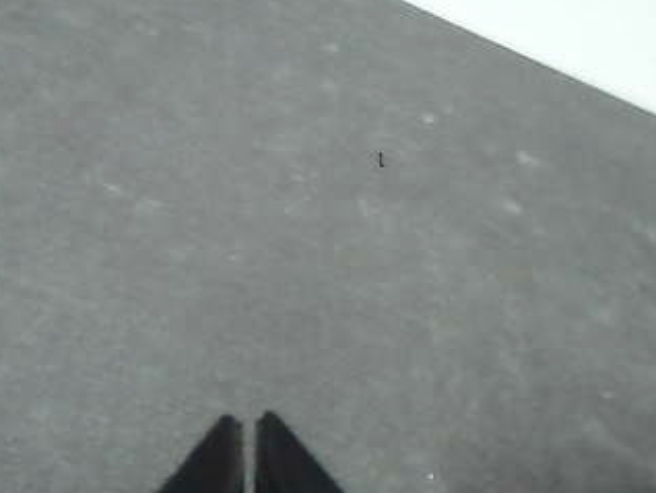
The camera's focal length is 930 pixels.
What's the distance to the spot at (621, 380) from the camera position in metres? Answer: Approximately 0.415 m.
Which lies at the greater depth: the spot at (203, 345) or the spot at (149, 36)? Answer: The spot at (149, 36).
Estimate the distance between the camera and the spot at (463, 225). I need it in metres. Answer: Approximately 0.465 m.
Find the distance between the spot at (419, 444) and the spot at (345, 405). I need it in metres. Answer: Approximately 0.028 m.
